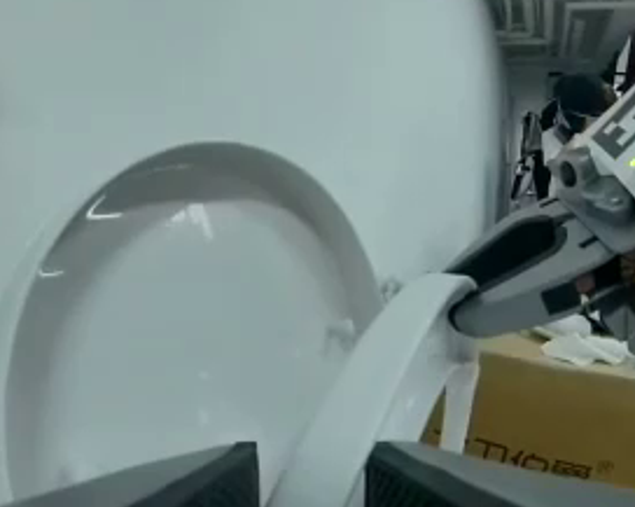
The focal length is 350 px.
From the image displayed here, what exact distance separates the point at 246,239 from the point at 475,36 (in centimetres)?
227.8

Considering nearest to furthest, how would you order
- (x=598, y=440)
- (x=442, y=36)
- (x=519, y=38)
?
(x=598, y=440) → (x=442, y=36) → (x=519, y=38)

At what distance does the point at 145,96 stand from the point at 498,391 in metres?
0.75

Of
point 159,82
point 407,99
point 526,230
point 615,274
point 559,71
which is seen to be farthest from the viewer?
point 559,71

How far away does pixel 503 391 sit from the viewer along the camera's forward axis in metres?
0.61

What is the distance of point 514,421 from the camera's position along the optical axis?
1.968 ft

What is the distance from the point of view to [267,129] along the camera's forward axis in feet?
1.66

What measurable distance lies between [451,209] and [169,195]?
4.796ft

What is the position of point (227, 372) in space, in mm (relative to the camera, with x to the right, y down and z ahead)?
(-64, 84, 237)

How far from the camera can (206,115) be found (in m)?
0.41

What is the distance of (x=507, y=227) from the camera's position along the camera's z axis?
250 millimetres

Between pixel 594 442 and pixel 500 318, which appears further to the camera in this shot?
pixel 594 442

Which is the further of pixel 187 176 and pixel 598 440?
pixel 598 440

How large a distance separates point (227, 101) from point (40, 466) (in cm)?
43.4

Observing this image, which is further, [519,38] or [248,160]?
[519,38]

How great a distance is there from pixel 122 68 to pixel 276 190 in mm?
218

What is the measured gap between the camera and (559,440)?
550 millimetres

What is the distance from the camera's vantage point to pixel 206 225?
9.11 inches

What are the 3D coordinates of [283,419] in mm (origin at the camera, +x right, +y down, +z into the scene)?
(-28, 140, 278)

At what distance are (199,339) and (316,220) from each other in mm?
157

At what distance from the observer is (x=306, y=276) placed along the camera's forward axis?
12.67 inches

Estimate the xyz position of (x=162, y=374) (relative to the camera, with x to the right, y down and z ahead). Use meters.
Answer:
(-0.094, 0.073, 0.194)

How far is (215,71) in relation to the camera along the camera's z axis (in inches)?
16.24
